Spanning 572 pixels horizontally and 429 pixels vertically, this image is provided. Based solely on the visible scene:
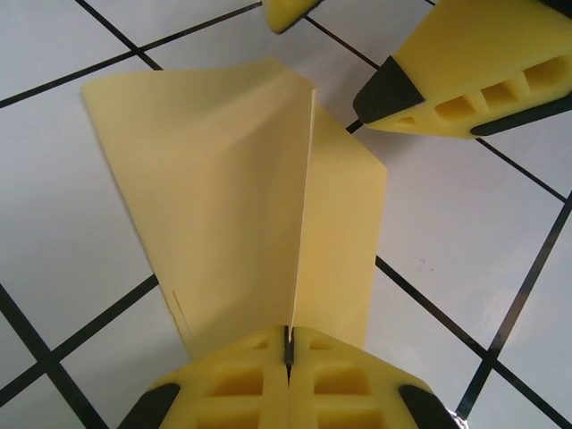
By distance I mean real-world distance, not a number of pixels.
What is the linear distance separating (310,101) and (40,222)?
12.4 cm

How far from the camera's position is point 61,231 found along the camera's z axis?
11.9 cm

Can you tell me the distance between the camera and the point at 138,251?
121mm

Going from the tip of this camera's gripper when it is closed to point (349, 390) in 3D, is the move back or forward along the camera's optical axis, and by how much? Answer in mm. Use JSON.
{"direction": "back", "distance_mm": 21}

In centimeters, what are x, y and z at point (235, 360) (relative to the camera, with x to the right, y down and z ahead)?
(-1.0, 3.0, 7.3)

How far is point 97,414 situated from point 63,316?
30 mm

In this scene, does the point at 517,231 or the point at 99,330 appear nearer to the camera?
the point at 99,330

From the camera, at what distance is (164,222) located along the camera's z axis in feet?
0.419

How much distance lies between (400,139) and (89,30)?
0.162m

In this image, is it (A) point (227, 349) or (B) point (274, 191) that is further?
(B) point (274, 191)

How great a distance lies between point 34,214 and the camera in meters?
0.120

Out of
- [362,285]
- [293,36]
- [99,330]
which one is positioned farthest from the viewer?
[293,36]

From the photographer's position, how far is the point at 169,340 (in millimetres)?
108

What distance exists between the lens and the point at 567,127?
0.204 metres

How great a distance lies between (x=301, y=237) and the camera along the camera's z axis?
131mm

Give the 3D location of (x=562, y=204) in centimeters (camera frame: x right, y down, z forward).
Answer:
(13.6, -0.6, 17.1)

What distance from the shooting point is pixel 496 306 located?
0.135 m

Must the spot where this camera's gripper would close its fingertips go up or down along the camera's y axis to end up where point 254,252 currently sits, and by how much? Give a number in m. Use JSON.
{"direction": "up", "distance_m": 0.021}

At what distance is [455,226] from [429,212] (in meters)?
0.012

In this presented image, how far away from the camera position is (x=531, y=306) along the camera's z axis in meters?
0.138

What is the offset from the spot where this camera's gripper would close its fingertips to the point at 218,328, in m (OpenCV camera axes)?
(-0.022, 0.001, 0.019)

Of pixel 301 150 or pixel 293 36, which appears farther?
pixel 293 36

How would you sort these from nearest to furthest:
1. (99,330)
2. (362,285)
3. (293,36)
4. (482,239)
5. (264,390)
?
1. (264,390)
2. (99,330)
3. (362,285)
4. (482,239)
5. (293,36)

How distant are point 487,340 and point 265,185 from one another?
101 millimetres

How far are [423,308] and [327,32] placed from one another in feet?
0.545

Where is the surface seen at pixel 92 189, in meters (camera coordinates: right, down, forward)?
(-0.071, -0.010, 0.129)

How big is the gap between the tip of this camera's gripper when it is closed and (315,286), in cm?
3.4
